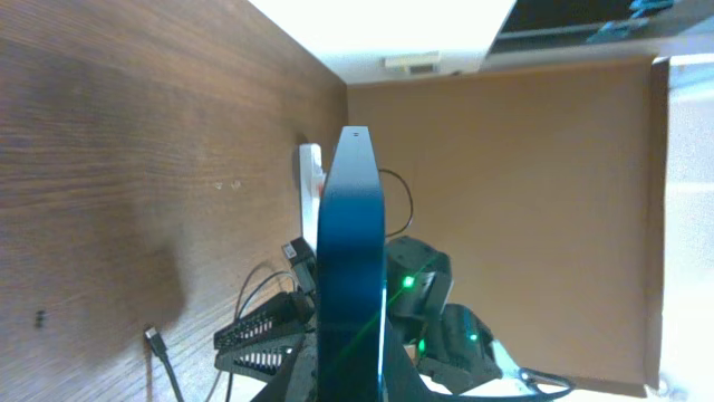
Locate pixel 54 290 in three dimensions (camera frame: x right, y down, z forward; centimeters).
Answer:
(-20.2, 5.9, 23.9)

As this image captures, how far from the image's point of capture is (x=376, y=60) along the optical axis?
82.7cm

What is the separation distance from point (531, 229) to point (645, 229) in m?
0.27

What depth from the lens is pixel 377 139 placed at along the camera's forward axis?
1.06 m

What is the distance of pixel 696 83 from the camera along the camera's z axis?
1.73 metres

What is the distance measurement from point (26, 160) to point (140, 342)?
169mm

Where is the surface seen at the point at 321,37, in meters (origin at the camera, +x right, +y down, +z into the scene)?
(-0.065, -0.299, 0.658)

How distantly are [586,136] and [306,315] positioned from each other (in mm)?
900

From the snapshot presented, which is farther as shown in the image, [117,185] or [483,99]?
[483,99]

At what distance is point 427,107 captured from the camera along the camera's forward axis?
1.01 meters

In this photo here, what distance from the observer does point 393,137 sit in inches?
41.21

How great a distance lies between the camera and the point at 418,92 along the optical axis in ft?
3.34

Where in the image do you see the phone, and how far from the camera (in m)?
(351, 258), 0.058 m

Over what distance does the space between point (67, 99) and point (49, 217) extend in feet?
0.27

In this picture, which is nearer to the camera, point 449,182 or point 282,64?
point 282,64

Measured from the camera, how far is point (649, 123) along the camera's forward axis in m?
0.88

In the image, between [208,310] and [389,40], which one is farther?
[389,40]

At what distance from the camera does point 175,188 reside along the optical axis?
353 mm
